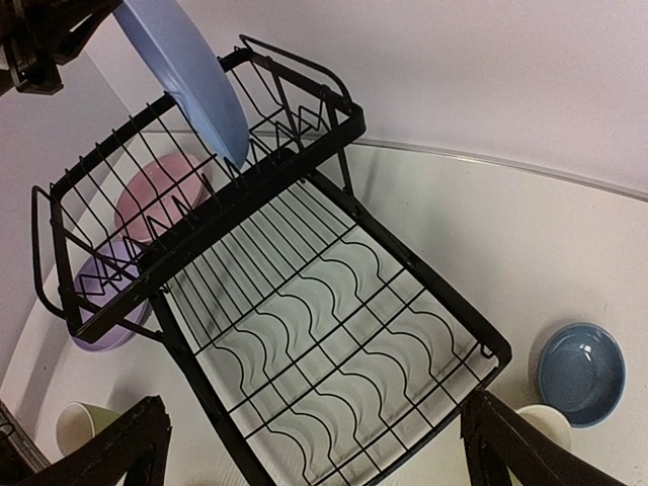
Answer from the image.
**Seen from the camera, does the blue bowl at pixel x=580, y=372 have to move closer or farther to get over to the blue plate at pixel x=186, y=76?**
closer

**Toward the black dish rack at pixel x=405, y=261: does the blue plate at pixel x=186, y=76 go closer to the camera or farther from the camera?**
farther

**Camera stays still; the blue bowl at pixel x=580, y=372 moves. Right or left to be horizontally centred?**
left

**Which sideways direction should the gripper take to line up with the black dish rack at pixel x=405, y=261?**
right

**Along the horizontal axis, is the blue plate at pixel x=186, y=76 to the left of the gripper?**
yep

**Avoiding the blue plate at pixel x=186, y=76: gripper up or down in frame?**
down

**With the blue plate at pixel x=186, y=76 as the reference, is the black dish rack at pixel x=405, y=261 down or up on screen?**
down

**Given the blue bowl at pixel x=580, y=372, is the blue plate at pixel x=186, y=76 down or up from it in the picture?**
up

